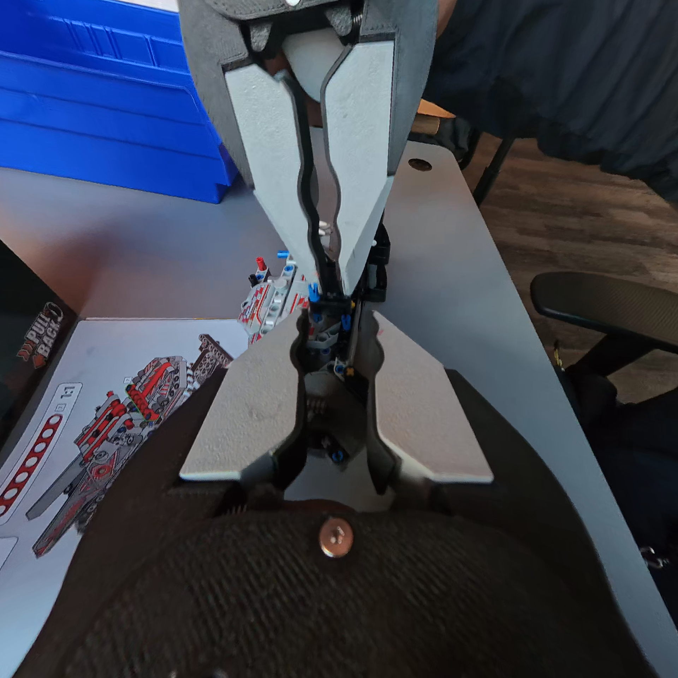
which nearer pixel x=142, y=14 or pixel x=666, y=146 ... pixel x=666, y=146
estimated depth of pixel x=83, y=225 ... 26.3 cm
Euclidean pixel x=268, y=439–pixel x=142, y=14 ... 51.7 cm
depth reading for pixel x=488, y=212 ... 167.5 cm
